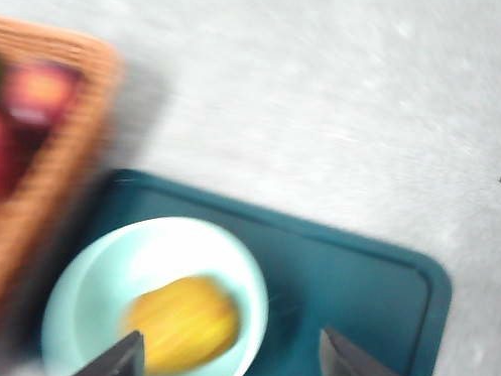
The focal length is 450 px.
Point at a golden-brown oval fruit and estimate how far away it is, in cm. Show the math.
Pixel: (181, 324)
Edges: (166, 285), (202, 365)
Span in pixels = √((202 - 166)² + (365 - 285)²) = 88 px
True span ≈ 5.1 cm
Depth = focal length × true span / span in pixels = 450 × 5.1 / 88 = 26.1 cm
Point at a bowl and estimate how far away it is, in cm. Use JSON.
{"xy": [96, 296], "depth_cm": 28.4}
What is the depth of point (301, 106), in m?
0.368
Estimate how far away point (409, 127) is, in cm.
34.5
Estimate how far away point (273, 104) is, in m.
0.373
